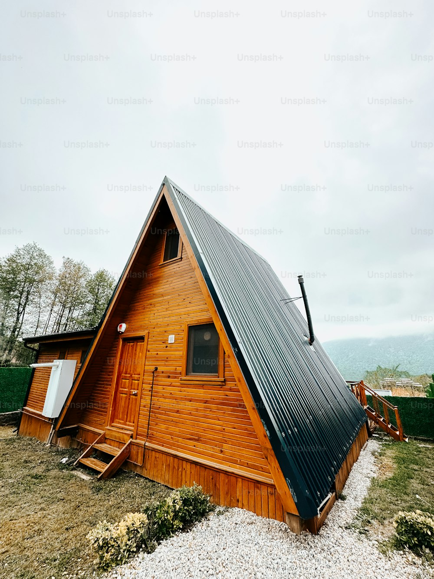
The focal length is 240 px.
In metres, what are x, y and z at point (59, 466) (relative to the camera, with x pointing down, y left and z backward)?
(3.98, 3.54, -5.37)

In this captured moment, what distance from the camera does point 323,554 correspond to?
2.59 m

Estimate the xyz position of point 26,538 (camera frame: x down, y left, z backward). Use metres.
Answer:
(3.08, 2.36, -2.95)

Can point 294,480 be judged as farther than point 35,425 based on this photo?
No

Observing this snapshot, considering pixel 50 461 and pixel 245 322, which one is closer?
pixel 245 322

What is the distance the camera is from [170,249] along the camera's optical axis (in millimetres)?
5996

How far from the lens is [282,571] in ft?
7.71

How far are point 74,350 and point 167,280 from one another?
185 inches

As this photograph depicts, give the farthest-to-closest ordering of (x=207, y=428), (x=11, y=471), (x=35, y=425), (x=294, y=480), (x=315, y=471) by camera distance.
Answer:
(x=35, y=425) > (x=11, y=471) > (x=207, y=428) > (x=315, y=471) > (x=294, y=480)

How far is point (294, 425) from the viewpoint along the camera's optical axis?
3.18 m

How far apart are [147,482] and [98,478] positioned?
968 millimetres

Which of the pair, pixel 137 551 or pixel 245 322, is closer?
pixel 137 551

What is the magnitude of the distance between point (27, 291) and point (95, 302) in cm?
545

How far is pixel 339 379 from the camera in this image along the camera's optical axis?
7609 mm

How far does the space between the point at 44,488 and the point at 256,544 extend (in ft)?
13.1

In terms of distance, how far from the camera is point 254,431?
3.49 m

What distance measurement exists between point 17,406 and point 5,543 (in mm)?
12109

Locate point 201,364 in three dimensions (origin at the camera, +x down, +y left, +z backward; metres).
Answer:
(1.40, 0.29, -4.45)

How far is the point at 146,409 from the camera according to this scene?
198 inches

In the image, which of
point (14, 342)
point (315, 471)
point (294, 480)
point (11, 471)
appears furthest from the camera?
point (14, 342)

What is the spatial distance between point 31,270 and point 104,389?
67.7ft

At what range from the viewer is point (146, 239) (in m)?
5.91

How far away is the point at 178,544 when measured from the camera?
2742 mm
